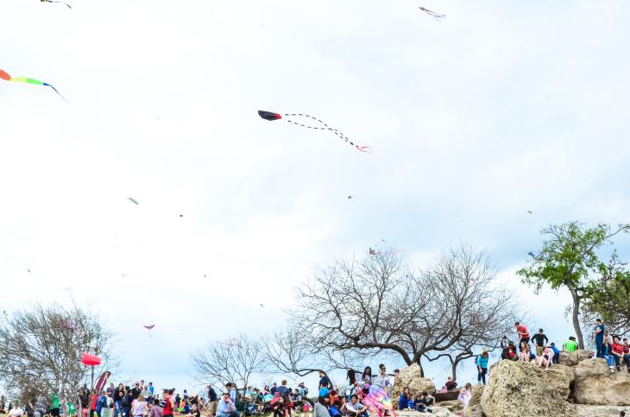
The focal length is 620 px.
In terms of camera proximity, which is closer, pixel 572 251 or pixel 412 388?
pixel 412 388

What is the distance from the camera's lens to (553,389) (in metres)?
23.2

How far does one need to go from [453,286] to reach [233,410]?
755 inches

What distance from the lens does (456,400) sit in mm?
31586

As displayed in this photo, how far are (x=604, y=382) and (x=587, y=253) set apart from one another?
1534 cm

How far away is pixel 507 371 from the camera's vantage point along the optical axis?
2309 cm

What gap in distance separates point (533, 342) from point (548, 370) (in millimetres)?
4672

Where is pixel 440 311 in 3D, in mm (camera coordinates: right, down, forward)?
(7391, 6050, 35839)

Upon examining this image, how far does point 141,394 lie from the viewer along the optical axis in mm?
24547

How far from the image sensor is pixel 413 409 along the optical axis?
82.1ft

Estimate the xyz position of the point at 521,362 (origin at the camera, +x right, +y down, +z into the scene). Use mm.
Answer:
(7979, 5937, 23262)

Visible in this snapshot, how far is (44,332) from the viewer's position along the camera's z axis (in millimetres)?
27285

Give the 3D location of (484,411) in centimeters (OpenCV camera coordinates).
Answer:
(656, 785, 2336)

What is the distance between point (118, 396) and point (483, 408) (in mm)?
14579

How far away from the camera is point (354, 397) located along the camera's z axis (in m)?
21.0

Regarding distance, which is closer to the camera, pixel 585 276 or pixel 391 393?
pixel 391 393

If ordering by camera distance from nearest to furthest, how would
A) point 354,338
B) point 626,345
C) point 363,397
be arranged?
point 363,397
point 626,345
point 354,338

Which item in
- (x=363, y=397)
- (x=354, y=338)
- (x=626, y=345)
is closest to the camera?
(x=363, y=397)

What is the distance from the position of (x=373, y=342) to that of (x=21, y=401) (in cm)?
1923

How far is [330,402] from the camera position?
812 inches

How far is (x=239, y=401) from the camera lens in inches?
1186

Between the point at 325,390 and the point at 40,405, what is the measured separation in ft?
48.4

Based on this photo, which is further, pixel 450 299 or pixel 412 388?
pixel 450 299
